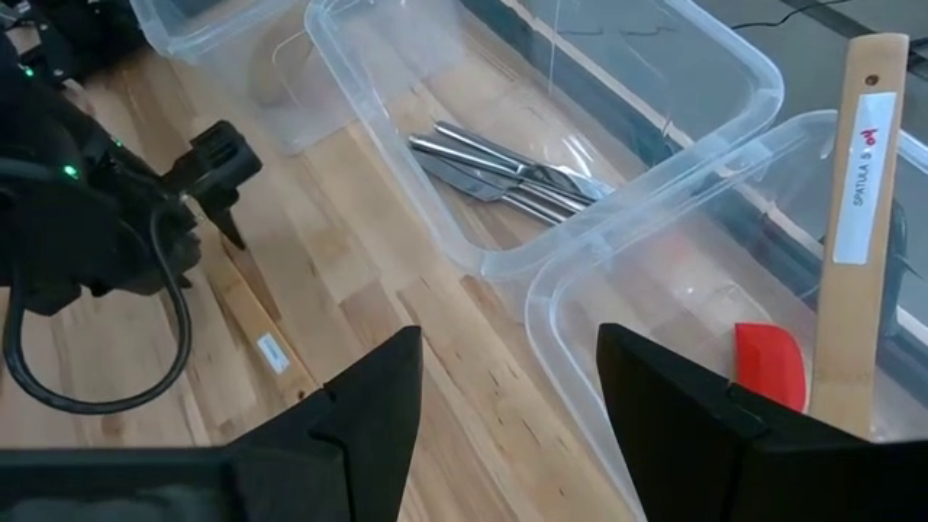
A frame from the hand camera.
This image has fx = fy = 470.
Pushing the white label at <869, 177> leftward: does that bring it nearer the image centre?
[A] no
[B] yes
B
Coming at the wooden handle at <859, 248> from the side nearest the gripper: is that from the left or right in the image?
[A] right
[B] left
B
Relative to the white label at <869, 177>, does the gripper go away from or toward it when sliding slightly right in the camera's view?
[A] toward
[B] away from
A
